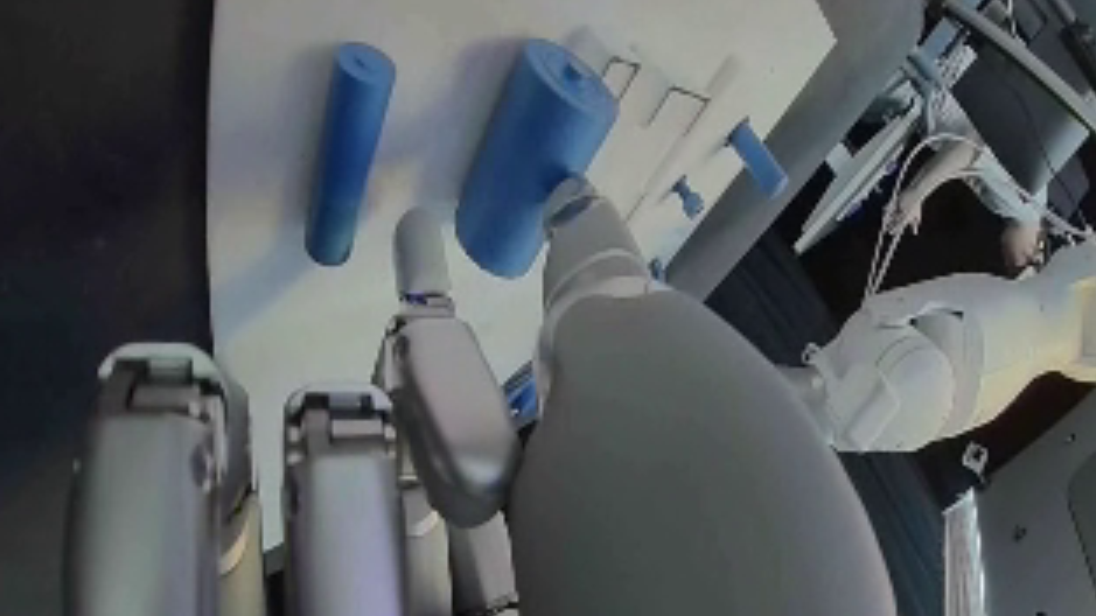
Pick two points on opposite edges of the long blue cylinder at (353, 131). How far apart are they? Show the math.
Actual span ~ 5.0 cm
Edge pixels: (329, 265), (368, 48)
Span in the image = sqrt((368 - 329)**2 + (265 - 48)**2) = 220 px
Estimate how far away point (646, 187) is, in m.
0.253
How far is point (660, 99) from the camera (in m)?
0.174
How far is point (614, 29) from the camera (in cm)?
15.1
